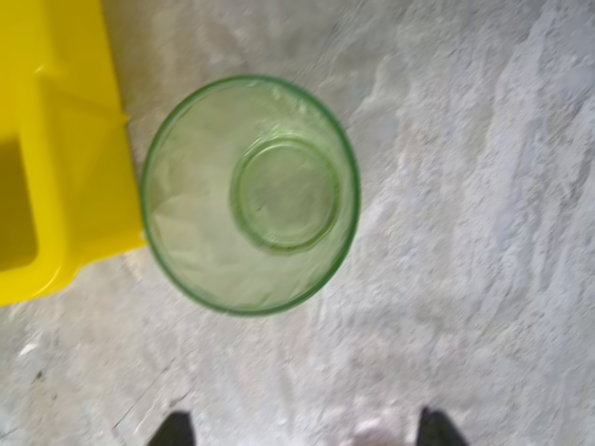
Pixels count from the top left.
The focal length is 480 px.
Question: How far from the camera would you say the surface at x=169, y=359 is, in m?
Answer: Approx. 0.284 m.

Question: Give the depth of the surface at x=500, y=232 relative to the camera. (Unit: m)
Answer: Approx. 0.253 m.

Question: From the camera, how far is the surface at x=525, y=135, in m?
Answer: Approx. 0.248 m.

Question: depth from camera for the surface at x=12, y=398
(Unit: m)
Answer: Approx. 0.299 m.

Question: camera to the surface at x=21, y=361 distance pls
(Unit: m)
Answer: Approx. 0.297 m.

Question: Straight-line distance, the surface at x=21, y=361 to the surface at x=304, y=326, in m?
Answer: Approx. 0.170 m.

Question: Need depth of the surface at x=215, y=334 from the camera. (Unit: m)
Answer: Approx. 0.279 m.

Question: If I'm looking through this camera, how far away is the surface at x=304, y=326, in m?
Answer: Approx. 0.271 m.

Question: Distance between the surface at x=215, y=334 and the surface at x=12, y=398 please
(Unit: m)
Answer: Approx. 0.129 m.

